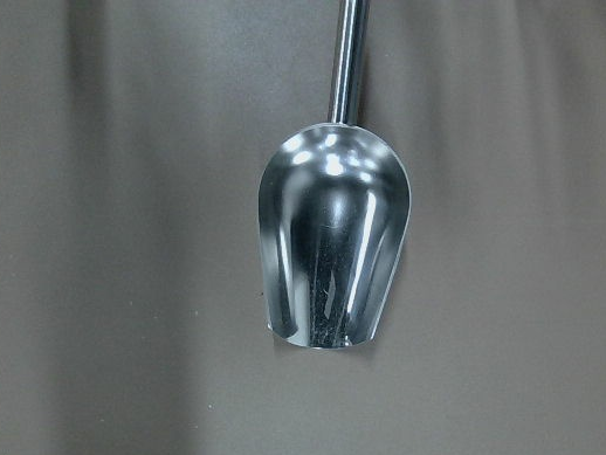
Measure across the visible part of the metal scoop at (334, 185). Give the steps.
Real size ~ 18.1 cm
Opposite edges: (334, 66), (334, 347)
Size in pixels = 347 - 66 = 281 px
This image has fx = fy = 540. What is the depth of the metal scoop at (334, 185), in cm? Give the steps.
Depth = focal length * real size / size in pixels = 540 * 18.1 / 281 = 34.8 cm
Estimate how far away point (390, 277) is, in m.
0.355
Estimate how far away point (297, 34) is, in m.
0.379
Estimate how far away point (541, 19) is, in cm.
39.8
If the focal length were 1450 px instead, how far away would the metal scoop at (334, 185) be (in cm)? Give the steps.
Depth = focal length * real size / size in pixels = 1450 * 18.1 / 281 = 93.4 cm
